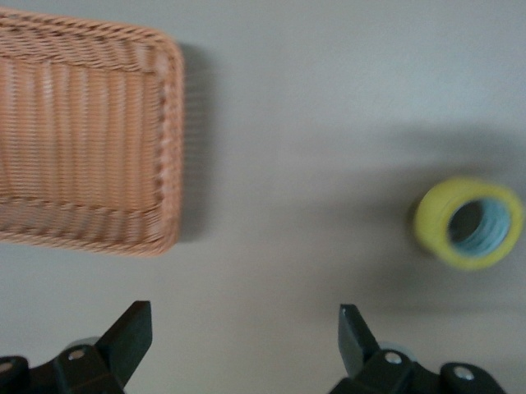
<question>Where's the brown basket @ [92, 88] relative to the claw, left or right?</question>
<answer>Should be left.</answer>
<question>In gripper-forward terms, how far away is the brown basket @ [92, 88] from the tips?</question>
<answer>Looks like 0.231m.</answer>
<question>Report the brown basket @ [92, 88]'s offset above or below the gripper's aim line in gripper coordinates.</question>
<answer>Move the gripper 0.178m up.</answer>
